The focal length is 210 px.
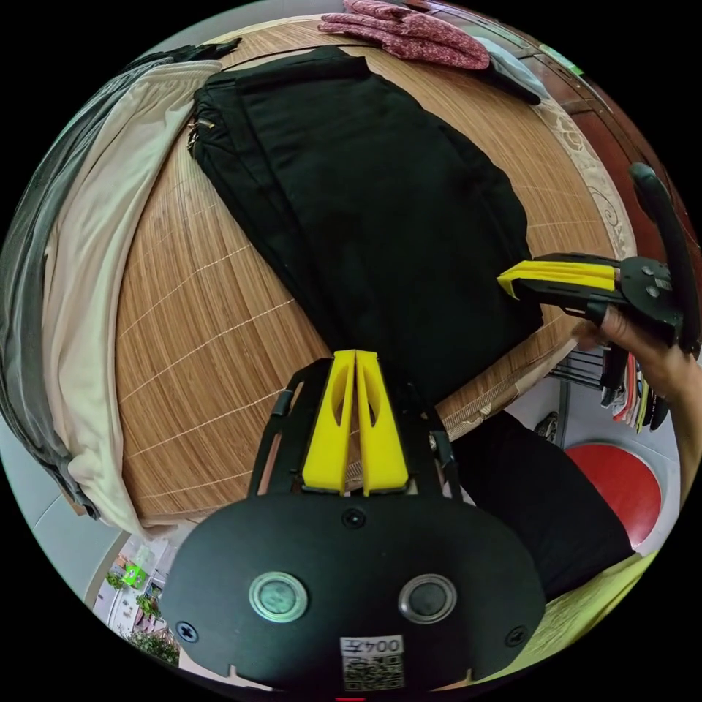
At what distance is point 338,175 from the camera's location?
13.3 cm

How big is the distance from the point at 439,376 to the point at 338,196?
0.566ft

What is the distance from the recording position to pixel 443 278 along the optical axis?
0.158 metres

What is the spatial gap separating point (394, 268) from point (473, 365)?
0.110 metres

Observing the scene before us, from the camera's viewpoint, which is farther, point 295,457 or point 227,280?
point 227,280

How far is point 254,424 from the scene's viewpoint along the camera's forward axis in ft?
0.539

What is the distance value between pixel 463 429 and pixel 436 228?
0.665 feet

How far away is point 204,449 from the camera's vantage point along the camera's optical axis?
16.3 centimetres

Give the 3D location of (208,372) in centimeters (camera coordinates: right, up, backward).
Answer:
(-12.9, -1.3, -15.5)

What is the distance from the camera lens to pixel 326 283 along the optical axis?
0.490 feet

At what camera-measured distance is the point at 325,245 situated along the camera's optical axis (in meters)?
0.145

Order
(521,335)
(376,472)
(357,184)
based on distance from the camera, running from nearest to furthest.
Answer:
(376,472)
(357,184)
(521,335)

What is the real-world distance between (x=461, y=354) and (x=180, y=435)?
284 millimetres

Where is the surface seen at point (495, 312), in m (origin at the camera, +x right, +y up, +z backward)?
(0.134, 0.042, -0.166)

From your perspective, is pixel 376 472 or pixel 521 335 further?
pixel 521 335

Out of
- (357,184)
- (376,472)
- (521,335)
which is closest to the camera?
(376,472)

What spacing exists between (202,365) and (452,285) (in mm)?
229

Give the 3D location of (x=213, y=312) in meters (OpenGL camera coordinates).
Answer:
(-0.120, 0.038, -0.149)

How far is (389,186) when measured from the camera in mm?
140

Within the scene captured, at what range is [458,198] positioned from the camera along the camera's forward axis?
0.147 meters

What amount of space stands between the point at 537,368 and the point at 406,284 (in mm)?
213

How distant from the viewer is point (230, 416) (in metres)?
0.162

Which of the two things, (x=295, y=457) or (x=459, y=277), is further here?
(x=459, y=277)
